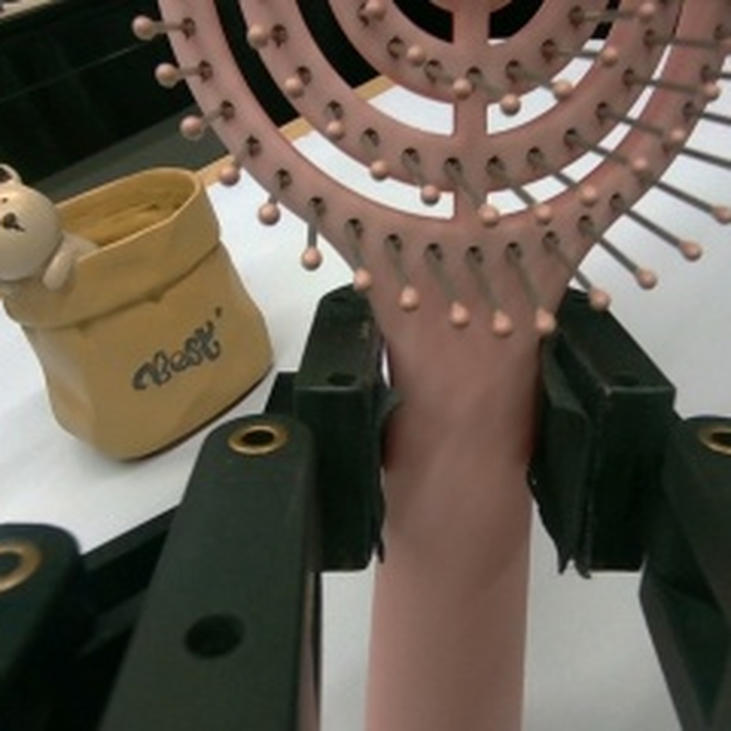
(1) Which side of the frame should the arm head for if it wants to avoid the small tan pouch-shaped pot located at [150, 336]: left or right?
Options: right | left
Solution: right
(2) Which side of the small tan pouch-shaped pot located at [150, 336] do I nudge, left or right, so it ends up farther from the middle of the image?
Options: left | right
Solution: right
